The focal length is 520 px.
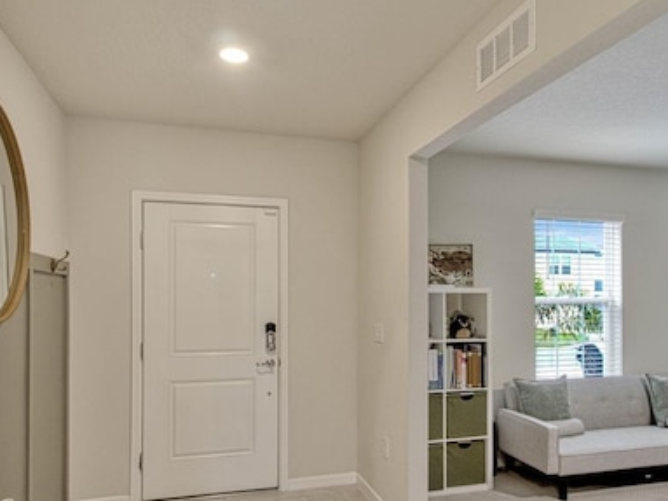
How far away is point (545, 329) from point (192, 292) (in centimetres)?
297

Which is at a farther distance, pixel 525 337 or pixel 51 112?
pixel 525 337

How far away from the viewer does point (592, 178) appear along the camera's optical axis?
183 inches

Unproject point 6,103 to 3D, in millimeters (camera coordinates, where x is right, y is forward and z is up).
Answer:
(-1471, 2492, 647)

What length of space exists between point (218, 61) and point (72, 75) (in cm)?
83

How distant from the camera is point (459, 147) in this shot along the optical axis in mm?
4217

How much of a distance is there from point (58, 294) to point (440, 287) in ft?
8.04

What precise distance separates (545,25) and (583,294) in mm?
3328

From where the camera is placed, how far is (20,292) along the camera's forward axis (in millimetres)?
2364

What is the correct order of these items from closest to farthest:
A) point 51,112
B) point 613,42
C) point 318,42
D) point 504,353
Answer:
1. point 613,42
2. point 318,42
3. point 51,112
4. point 504,353

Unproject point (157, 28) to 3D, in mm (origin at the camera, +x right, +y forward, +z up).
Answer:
(-763, 2415, 955)

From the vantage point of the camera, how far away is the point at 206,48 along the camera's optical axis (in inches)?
102

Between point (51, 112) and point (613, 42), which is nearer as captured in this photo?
point (613, 42)

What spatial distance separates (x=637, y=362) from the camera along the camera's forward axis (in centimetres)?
456

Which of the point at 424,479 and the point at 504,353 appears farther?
the point at 504,353

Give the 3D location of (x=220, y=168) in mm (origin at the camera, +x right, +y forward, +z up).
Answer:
(-777, 3719, 552)

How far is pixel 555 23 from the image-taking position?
1797mm

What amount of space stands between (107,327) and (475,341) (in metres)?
2.53

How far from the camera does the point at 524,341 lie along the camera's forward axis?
4.31 meters

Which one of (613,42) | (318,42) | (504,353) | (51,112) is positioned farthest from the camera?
(504,353)

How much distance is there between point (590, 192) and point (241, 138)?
10.1 ft

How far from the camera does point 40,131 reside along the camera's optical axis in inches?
118

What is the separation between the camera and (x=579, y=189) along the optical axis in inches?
181
